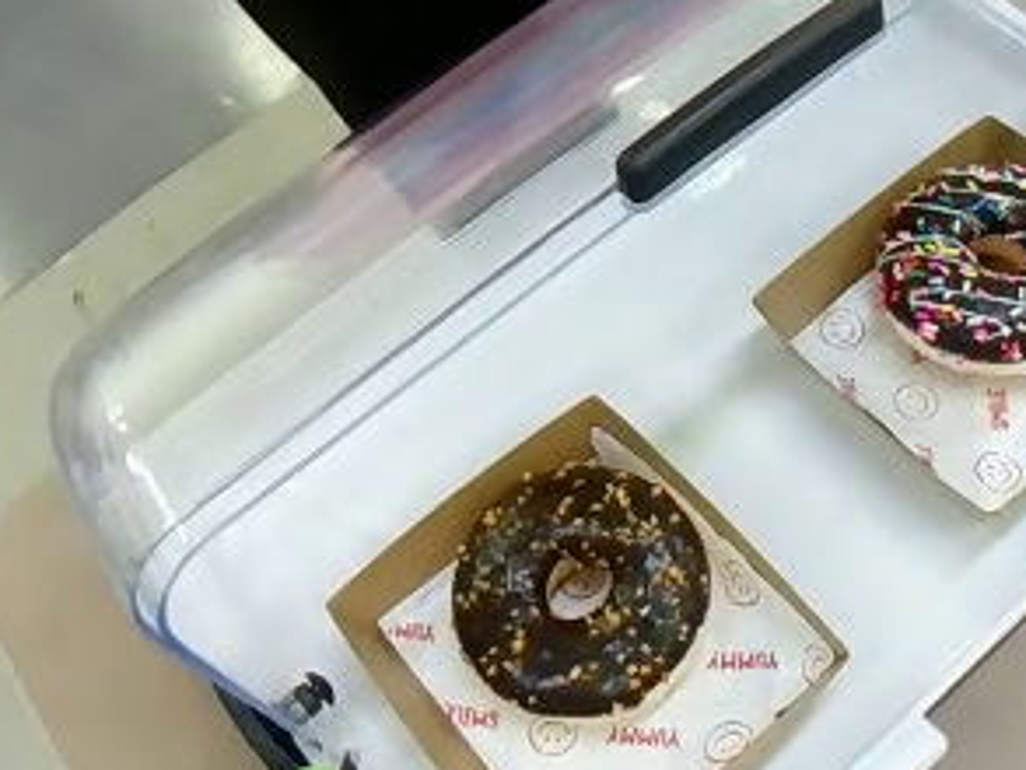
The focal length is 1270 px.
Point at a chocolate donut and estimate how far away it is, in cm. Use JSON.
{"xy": [604, 519], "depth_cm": 44.1}
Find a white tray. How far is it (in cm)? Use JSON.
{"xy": [628, 309], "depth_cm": 52.8}
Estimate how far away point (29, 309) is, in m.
1.700
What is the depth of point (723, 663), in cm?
44.6
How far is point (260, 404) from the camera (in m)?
0.313
